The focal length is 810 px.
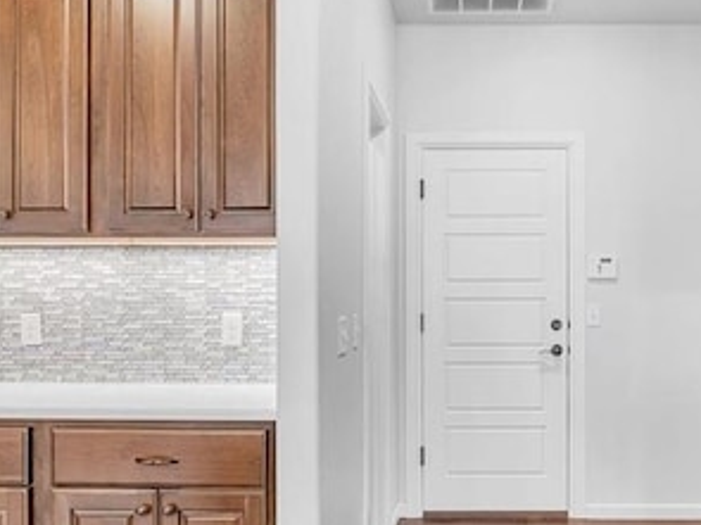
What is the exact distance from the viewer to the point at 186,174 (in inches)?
103

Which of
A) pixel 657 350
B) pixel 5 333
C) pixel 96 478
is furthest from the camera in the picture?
pixel 657 350

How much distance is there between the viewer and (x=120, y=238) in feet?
8.86

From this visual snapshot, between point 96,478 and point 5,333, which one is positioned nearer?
point 96,478

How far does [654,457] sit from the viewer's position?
4.12 metres

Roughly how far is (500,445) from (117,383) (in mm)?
2144

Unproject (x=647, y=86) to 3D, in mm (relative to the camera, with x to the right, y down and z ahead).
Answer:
(1600, -946, 4240)

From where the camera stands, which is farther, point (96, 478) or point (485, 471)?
point (485, 471)

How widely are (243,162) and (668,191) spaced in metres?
2.59

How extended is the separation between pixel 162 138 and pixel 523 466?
2638mm

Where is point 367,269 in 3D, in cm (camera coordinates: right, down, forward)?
(8, 4, 361)

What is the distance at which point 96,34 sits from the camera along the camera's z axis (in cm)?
272

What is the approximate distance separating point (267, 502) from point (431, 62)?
286cm

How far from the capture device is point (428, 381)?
14.1ft

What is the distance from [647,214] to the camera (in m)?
4.20

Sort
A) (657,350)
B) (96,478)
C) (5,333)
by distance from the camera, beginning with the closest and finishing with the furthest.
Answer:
(96,478) < (5,333) < (657,350)

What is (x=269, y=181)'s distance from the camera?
2577 millimetres

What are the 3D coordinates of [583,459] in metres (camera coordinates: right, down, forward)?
(1.25, 1.06, 4.16)

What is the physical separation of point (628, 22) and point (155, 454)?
3333mm

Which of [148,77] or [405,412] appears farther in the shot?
[405,412]

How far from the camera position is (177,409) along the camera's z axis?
2311 millimetres

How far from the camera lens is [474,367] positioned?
4.30 metres

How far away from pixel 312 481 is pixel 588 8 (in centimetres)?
299
